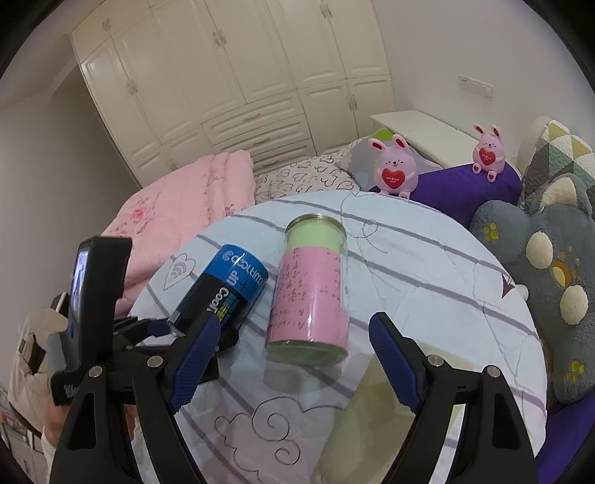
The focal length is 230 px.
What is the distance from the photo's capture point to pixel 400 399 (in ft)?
0.23

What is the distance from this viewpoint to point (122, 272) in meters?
0.11

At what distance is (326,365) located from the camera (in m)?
0.18

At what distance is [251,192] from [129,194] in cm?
278.6

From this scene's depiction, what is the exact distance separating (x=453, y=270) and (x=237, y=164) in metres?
1.23

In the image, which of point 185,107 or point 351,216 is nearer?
point 351,216

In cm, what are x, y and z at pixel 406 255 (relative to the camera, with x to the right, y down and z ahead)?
(12.5, 0.1, 23.2)

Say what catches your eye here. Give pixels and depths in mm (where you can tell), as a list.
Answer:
- pale green cup (375, 420)
- folded pink quilt (178, 201): 947 mm
- grey plush cushion (540, 267)

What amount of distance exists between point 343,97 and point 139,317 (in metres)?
1.87

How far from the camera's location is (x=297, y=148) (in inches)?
68.94

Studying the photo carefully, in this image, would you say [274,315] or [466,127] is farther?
[466,127]

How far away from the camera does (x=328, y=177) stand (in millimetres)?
1186

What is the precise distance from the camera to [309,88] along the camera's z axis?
1387 millimetres

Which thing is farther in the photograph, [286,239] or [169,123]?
[169,123]

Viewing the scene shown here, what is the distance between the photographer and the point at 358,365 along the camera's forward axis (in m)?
0.18

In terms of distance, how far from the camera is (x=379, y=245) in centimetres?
25.3

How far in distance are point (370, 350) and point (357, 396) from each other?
0.222 feet

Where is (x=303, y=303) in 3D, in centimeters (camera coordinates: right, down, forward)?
(0.7, 3.5, 16.4)
